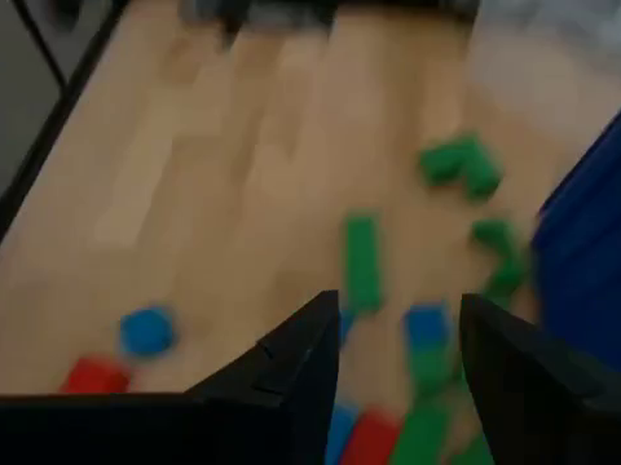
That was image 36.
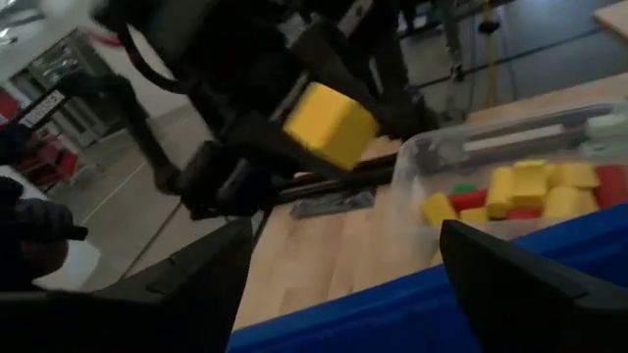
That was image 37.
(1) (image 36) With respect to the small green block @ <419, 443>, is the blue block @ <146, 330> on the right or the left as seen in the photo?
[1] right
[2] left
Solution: 2
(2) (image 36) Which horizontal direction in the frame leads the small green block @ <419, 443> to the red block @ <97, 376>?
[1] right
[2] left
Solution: 2
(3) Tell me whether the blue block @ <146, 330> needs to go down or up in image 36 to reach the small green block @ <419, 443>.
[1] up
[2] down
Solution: 2
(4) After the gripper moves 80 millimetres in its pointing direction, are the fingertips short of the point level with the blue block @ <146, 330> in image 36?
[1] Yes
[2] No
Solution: 1
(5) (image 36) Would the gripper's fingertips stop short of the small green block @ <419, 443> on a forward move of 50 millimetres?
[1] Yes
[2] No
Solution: 1
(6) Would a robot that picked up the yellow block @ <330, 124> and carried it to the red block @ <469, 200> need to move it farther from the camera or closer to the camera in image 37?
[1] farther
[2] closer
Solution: 1
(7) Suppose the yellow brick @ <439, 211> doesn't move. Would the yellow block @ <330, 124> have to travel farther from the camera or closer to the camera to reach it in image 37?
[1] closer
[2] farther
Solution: 2
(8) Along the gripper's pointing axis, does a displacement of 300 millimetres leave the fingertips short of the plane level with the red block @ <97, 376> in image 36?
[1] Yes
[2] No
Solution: 2
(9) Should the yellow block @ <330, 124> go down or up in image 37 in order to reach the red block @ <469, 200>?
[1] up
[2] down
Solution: 2
